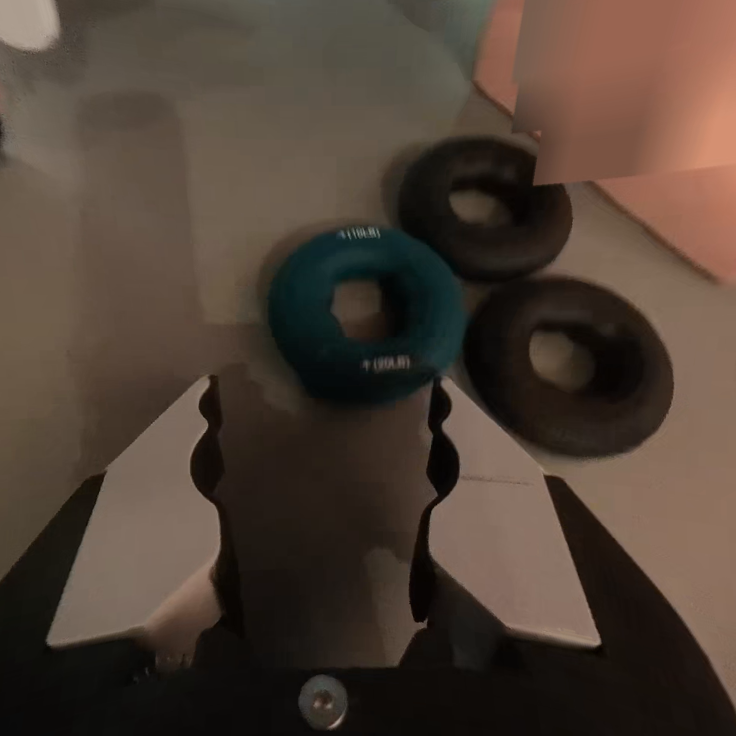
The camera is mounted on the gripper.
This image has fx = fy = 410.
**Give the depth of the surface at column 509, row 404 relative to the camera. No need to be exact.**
160 millimeters

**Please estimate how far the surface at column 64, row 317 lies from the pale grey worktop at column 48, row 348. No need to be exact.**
15 millimeters

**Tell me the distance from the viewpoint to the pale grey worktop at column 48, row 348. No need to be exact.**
150 millimeters

